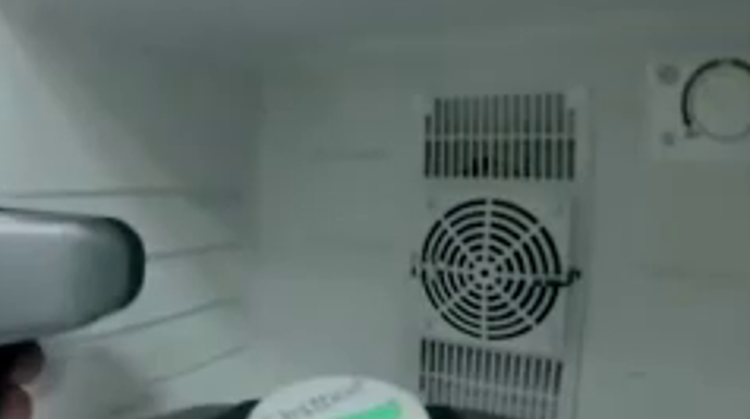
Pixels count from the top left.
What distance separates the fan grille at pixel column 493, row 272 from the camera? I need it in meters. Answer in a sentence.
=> The z-distance from the camera to the fan grille at pixel column 493, row 272 is 0.253 meters.
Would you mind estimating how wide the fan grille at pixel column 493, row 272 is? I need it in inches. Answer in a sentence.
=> The fan grille at pixel column 493, row 272 is approximately 3.2 inches in width.
